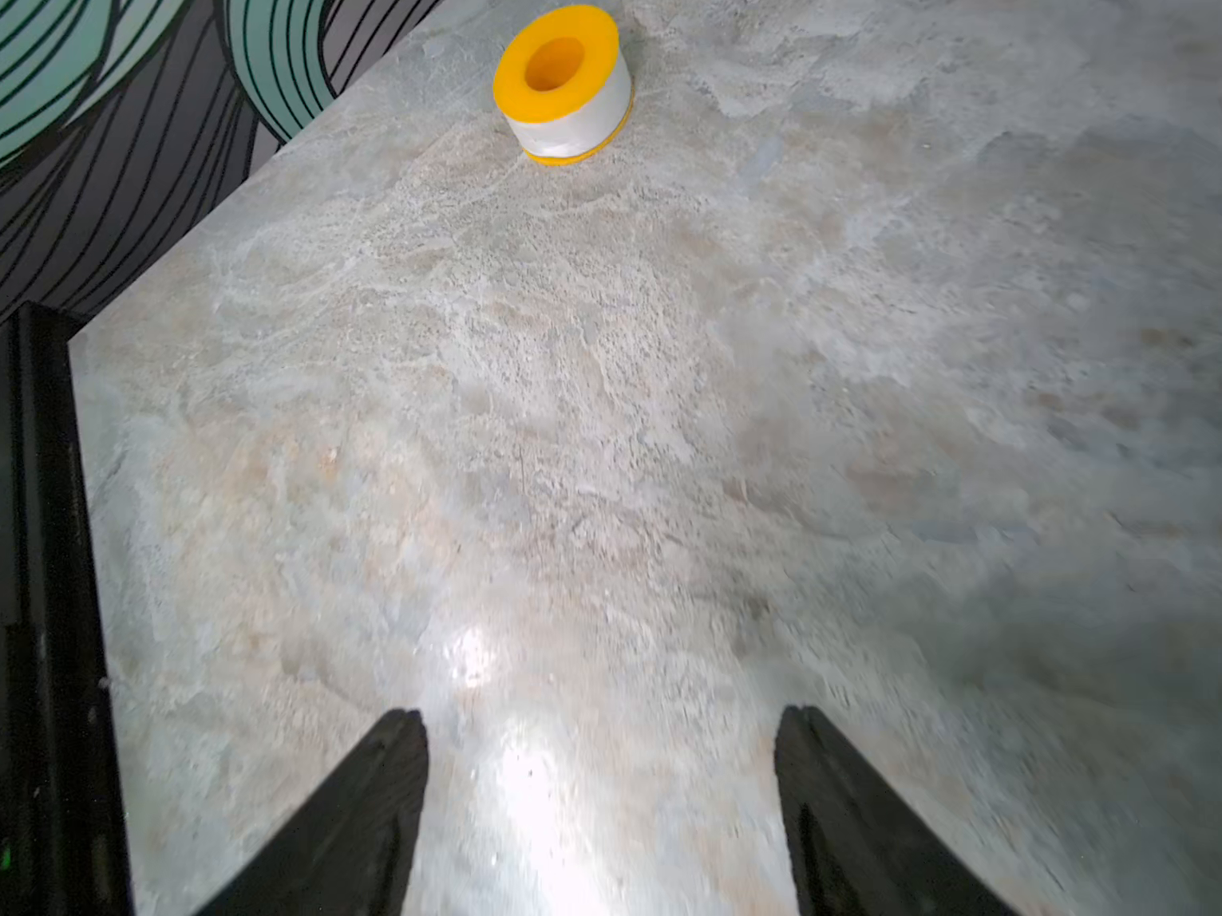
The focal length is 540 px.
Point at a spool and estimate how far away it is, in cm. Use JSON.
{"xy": [560, 76], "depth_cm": 23.7}
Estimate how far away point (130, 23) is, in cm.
28.3
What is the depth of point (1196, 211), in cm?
15.7
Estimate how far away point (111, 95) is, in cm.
29.9
